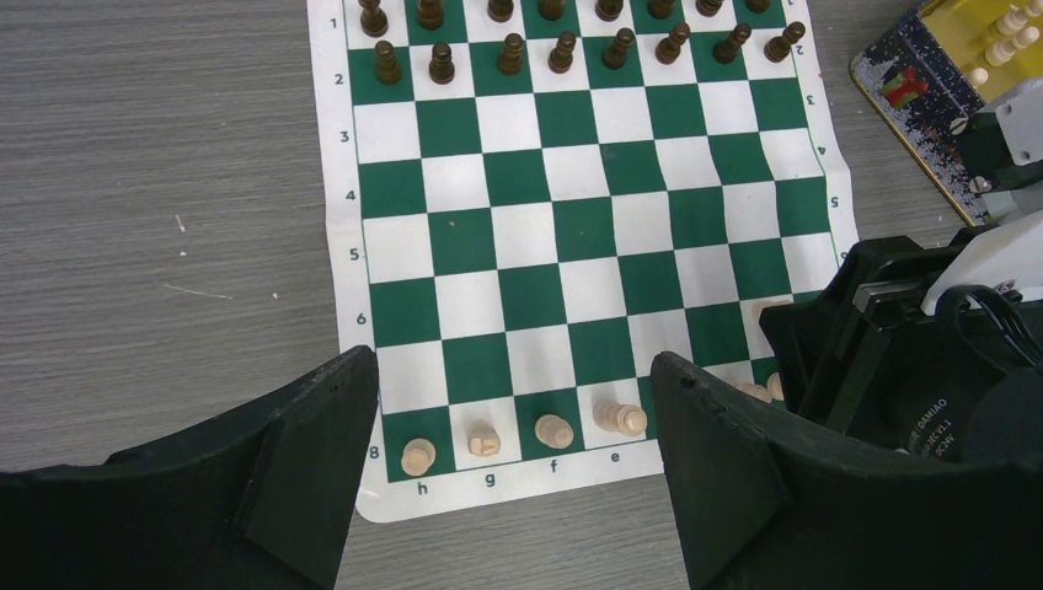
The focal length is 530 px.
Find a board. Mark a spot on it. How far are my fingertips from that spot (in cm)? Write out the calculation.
Where the fingertips would meet: at (512, 362), depth ≈ 14.9 cm
Board: at (577, 214), depth ≈ 32.4 cm
Forward = object depth - fingertip depth = 32.4 - 14.9 = 17.5 cm
Right of the fingertips ≈ 3.7 cm
Down from the fingertips ≈ -6.9 cm
Straight-line distance = √(forward² + right² + down²) = √(17.5² + 3.7² + (-6.9)²) = 19.2 cm
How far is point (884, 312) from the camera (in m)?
0.187
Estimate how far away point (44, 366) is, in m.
0.277
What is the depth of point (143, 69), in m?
0.306
